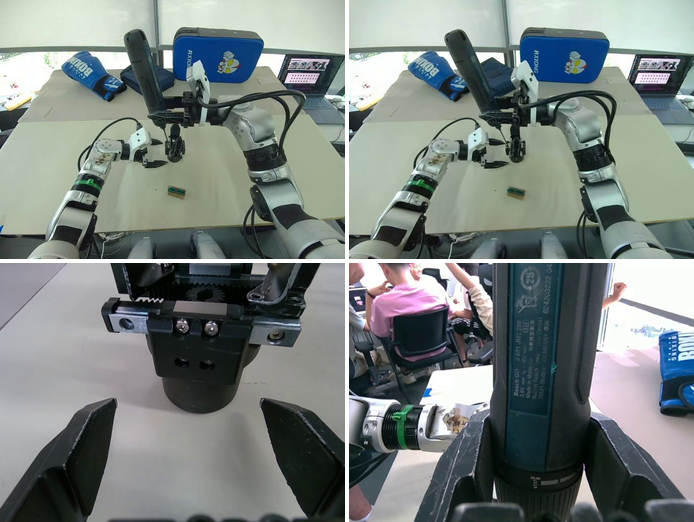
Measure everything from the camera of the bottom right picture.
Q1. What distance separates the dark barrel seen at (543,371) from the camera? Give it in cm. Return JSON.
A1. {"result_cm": 6.3}

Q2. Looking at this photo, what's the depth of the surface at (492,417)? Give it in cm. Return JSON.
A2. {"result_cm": 7.6}

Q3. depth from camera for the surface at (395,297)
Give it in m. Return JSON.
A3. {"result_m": 1.305}

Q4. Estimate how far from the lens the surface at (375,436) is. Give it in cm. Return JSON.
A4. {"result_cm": 23.0}

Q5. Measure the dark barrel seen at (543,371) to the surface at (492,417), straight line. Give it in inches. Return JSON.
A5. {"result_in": 1.0}

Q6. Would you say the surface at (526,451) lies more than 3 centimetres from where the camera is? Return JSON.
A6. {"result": true}

